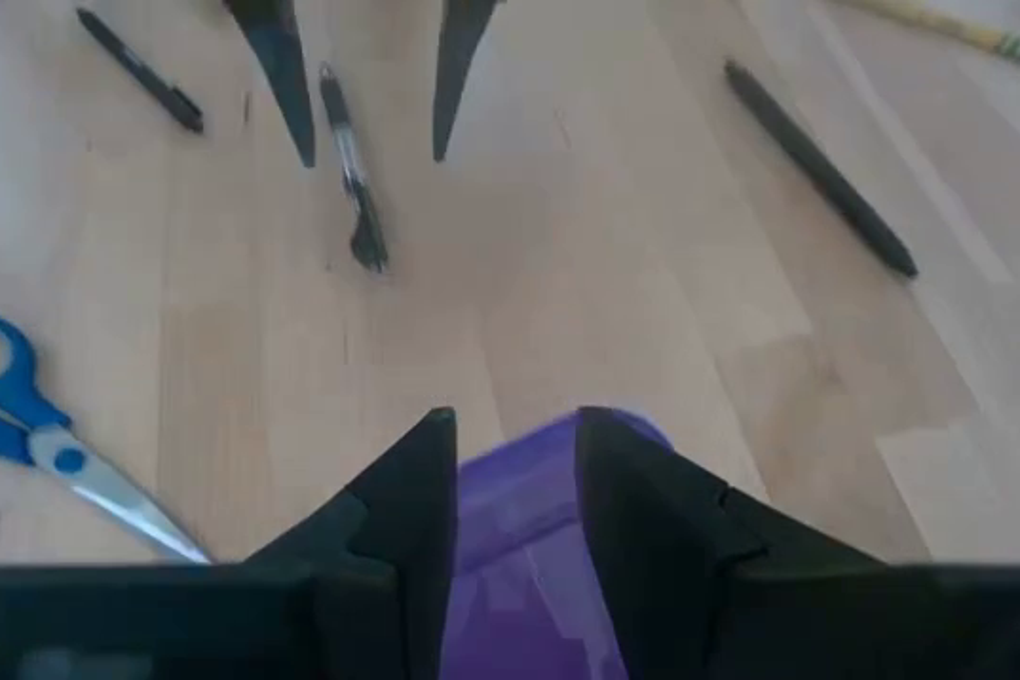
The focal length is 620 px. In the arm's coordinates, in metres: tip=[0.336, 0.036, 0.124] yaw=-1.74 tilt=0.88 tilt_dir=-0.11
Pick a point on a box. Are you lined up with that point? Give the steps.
Box: at (517, 551)
Where the gripper would land if lowered straight down: (522, 576)
Error right in the picture ≈ -0.002 m
Error up in the picture ≈ 0.009 m
Picture right, in the arm's axes = (cos(yaw), sin(yaw)) = (cos(-1.74), sin(-1.74)) = (-0.168, -0.986)
Picture up, in the arm's axes = (-sin(yaw), cos(yaw)) = (0.986, -0.168)
Move = error right × picture right + error up × picture up = -0.002 × (-0.168, -0.986) + 0.009 × (0.986, -0.168) = (0.009, 0.000) m
Goal = tip + move = (0.336, 0.036) + (0.009, 0.000) = (0.345, 0.036) m
Length of the move = √(0.009² + 0.000²) = 0.009 m
Lined up (within 0.02 m)? 0.009 < 0.02, so yes
